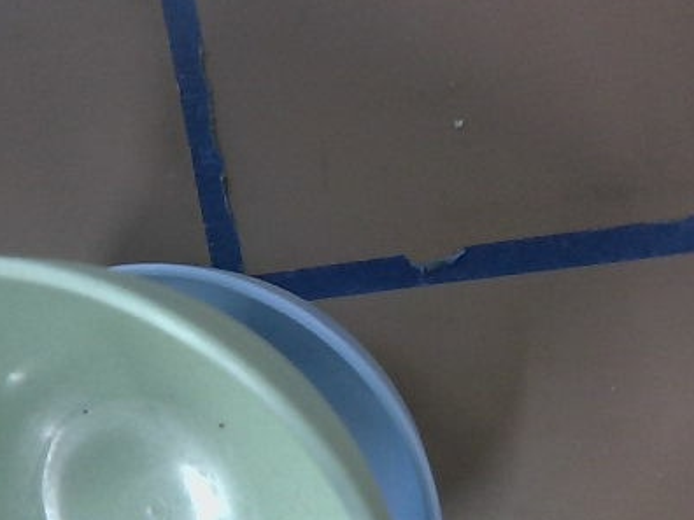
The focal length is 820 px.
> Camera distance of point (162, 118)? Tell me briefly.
Point (162, 118) has a depth from the camera of 9.5 in.
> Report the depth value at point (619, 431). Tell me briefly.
Looking through the camera, point (619, 431) is about 9.1 in away.
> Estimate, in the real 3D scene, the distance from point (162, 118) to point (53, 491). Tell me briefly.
The direct distance between point (162, 118) and point (53, 491) works out to 4.3 in.
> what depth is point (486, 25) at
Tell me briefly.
Along the camera's viewing axis, point (486, 25) is 8.7 in out.
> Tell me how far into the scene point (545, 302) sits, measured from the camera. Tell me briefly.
Relative to the camera, point (545, 302) sits at a depth of 9.0 in.
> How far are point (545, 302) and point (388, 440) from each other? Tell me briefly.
Point (545, 302) and point (388, 440) are 2.3 in apart.
